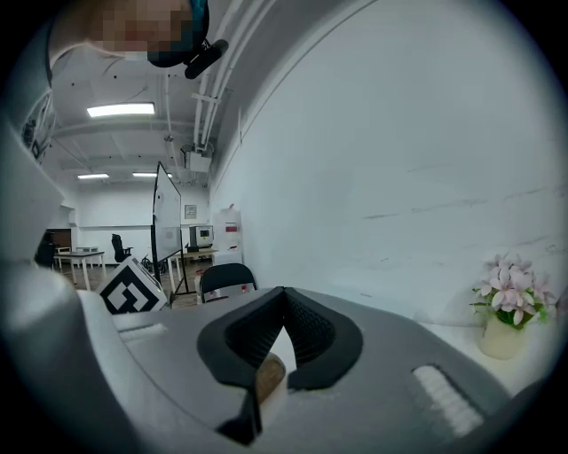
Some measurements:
Find the distance between the spot at pixel (406, 255) and the camera. Measure in inches. Don't use digits. -> Eleven inches.
Range to the spot at pixel (286, 160) in inches? Don't use digits. -> Twenty-eight inches.
Which is nearest the camera out of the spot at pixel (338, 207) and the spot at pixel (397, 242)? -> The spot at pixel (397, 242).
Quick one: the spot at pixel (208, 175) or the spot at pixel (398, 187), which is farther out from the camera? -> The spot at pixel (208, 175).
depth of the spot at pixel (192, 191)
Measure in inches. Don't use digits. -> One hundred sixty-four inches.
distance from the spot at pixel (397, 242) to the spot at pixel (398, 187) in inches? Don't use digits. -> Six inches.
In the actual world, the spot at pixel (192, 191) is how far from the spot at pixel (406, 255) in inches? Don't use digits. -> Two hundred thirteen inches.
